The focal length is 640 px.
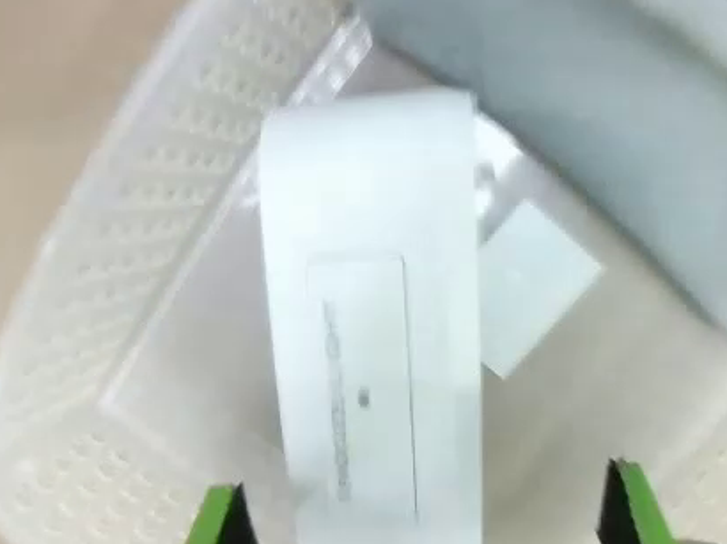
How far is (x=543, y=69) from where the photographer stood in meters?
0.154

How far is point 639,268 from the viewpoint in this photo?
0.203 metres

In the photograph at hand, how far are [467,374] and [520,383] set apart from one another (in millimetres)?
80

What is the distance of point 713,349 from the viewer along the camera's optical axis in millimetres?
204

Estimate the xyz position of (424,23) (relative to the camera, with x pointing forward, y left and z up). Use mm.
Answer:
(165, -16, 67)

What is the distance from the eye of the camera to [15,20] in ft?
0.702

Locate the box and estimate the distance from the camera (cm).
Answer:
(375,397), 14.5 cm

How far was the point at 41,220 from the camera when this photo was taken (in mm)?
225

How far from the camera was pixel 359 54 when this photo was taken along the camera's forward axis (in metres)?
0.201

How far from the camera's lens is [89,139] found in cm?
21.8

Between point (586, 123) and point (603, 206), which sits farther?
point (603, 206)

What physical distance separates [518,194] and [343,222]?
86 millimetres

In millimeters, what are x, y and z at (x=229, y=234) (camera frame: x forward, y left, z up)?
(217, 46, 13)

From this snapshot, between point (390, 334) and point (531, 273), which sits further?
point (531, 273)

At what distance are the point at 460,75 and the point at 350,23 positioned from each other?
0.044 meters

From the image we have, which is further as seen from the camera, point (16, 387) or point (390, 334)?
point (16, 387)

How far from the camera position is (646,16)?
12.8 centimetres

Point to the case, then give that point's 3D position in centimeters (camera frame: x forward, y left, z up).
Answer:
(641,167), at (16.2, -7.5, 2.9)

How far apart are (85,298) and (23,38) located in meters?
0.120
